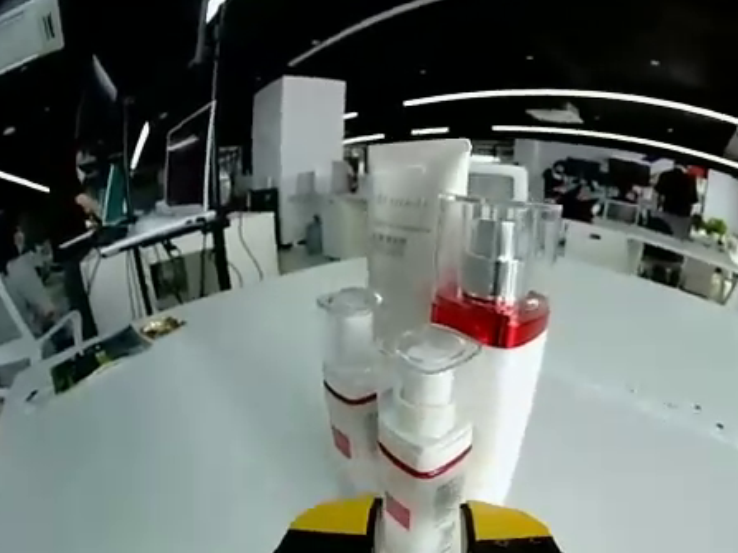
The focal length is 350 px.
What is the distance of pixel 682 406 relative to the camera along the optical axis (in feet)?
0.685

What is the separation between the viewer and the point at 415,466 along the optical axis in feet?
0.320

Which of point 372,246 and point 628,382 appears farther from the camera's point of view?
point 628,382

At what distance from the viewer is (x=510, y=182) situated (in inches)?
37.56

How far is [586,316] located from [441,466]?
1.445 feet

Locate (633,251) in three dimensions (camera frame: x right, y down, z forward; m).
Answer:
(1.734, -0.251, 1.853)

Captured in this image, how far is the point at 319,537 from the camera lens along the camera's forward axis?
7.2 cm

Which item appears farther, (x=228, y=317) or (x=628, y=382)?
(x=228, y=317)

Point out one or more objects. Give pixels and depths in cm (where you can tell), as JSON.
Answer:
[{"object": "small clear-capped bottle", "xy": [349, 380]}, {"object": "tall tube", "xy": [416, 215], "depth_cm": 13.6}, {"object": "red band", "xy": [499, 321]}, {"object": "small pump bottle", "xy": [425, 464], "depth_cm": 9.6}]

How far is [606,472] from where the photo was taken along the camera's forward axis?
162 millimetres

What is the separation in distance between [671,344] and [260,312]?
57.3 centimetres

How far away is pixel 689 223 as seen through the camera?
2.391m

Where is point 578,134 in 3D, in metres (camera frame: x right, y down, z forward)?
(3.279, -2.525, 4.678)

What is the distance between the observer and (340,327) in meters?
0.138

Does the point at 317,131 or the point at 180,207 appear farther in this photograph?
the point at 317,131

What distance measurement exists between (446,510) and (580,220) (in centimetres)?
229.1

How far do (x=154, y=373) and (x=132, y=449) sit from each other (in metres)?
0.126

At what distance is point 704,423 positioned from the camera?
0.591ft
